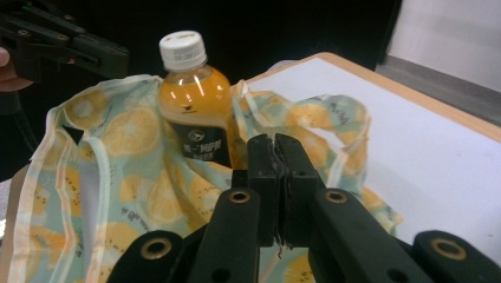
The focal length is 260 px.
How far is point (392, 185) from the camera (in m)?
0.271
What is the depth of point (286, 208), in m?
0.079
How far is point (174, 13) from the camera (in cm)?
102.2
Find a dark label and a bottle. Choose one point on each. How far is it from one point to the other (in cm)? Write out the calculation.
Dark label: at (202, 139), depth ~ 21.0 cm
Bottle: at (194, 92), depth ~ 19.1 cm
Gap across the image ~ 3.5 cm
Depth gap = 21.0 - 19.1 = 1.9 cm
Straight-line distance = sqrt(gap across the image**2 + depth gap**2) = sqrt(3.5**2 + 1.9**2) = 4.0 cm
